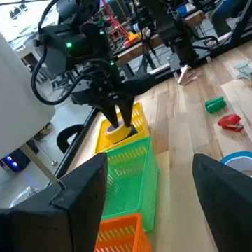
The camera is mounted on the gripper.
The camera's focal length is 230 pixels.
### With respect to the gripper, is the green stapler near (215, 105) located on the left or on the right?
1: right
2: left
1

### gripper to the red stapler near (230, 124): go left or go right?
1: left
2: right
2

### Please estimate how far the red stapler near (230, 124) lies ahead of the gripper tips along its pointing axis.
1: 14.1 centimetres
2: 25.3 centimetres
2

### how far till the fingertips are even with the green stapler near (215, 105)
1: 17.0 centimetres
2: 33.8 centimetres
2

